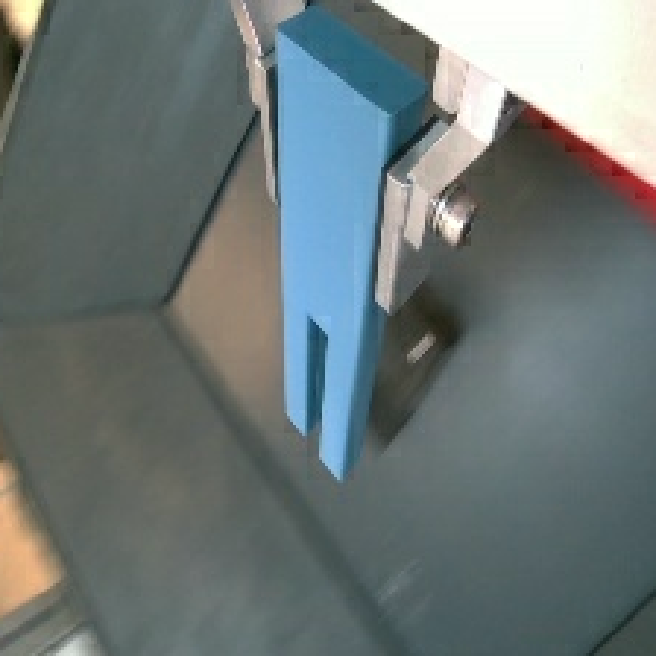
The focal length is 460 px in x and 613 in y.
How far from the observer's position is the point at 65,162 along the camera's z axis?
1.598ft

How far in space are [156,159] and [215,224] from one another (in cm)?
8.3

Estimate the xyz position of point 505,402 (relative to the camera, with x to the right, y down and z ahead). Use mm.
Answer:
(157, 49, 406)

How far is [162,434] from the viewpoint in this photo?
1.683 feet

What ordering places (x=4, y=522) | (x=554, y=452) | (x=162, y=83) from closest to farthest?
(x=554, y=452)
(x=162, y=83)
(x=4, y=522)

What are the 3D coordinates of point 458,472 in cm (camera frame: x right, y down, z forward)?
(12.1, 10.1, 42.7)

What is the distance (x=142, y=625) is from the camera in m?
0.441

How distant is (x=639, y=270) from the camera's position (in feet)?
1.172

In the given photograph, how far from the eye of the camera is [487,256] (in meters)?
0.406

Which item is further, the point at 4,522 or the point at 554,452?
the point at 4,522

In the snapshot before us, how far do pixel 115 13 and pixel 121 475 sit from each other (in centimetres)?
35.8

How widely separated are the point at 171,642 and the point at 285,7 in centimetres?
45.1

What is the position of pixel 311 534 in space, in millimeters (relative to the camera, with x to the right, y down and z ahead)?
(-17, 164, 486)

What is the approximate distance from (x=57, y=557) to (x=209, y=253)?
289 mm

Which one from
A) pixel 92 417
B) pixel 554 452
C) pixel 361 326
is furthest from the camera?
pixel 92 417

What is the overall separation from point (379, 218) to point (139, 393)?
48.0 cm

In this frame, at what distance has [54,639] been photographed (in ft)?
1.543

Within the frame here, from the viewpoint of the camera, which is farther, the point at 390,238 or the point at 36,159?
the point at 36,159

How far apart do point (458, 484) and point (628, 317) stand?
0.177m

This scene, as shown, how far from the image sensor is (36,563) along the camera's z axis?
79.31 inches

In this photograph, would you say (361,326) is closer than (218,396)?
Yes

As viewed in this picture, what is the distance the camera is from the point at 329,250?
5.39 inches

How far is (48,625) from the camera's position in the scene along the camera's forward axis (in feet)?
1.529
